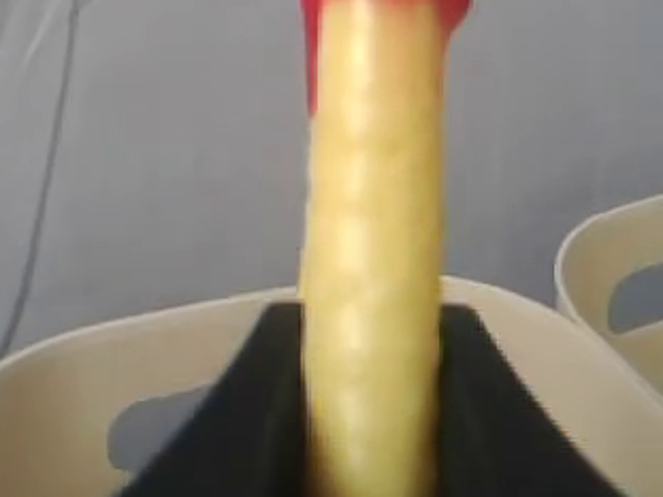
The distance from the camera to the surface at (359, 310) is 0.099 m.
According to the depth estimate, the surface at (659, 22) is 0.505 m from the camera.
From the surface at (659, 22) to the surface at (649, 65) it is 0.023 m.
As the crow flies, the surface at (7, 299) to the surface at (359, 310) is 0.365 m.
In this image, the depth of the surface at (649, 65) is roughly 0.516 m.
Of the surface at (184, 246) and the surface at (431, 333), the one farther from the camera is the surface at (184, 246).
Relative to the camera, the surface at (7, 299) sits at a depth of 0.438 m.
